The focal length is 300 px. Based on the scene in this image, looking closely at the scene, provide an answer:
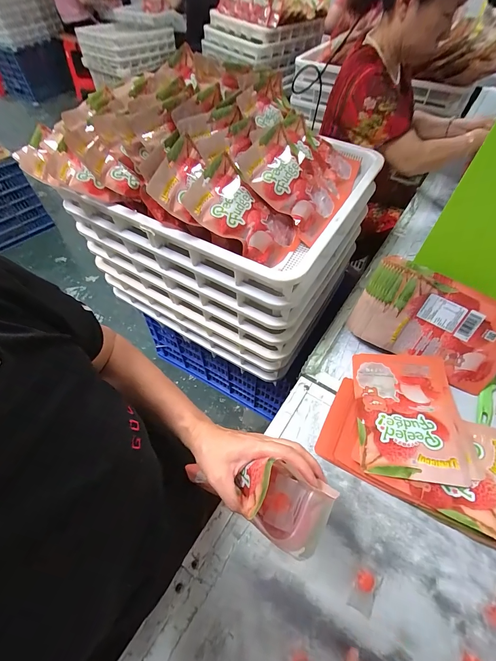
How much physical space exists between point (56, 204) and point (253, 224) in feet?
6.540

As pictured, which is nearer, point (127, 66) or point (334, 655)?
point (334, 655)

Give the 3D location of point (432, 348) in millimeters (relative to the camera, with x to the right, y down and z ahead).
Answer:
(355, 34, 570)

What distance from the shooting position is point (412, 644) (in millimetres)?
371

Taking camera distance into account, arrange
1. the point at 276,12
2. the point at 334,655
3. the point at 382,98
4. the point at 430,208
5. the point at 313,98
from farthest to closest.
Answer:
the point at 276,12 → the point at 313,98 → the point at 430,208 → the point at 382,98 → the point at 334,655

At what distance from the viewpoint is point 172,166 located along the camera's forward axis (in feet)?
1.682

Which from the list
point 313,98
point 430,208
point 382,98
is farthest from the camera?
point 313,98

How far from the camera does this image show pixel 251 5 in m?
1.537

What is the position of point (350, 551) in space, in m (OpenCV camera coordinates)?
(0.149, 0.319, 0.427)

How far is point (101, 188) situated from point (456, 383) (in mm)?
790

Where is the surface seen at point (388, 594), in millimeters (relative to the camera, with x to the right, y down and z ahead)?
(190, 357, 399)

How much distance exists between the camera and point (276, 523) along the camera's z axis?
0.336m

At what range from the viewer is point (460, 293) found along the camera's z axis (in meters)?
0.544

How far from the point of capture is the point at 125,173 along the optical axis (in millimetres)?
547

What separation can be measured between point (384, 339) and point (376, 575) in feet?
1.240

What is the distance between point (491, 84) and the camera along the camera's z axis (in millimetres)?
1384

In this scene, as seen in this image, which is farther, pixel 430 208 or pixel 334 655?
pixel 430 208

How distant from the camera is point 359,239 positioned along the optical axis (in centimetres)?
100.1

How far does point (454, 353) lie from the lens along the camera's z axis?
1.827 feet

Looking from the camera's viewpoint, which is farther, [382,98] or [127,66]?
[127,66]

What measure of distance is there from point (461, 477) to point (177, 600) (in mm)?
437

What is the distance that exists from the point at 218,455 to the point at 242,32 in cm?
209.5

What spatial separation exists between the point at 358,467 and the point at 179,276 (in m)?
0.505
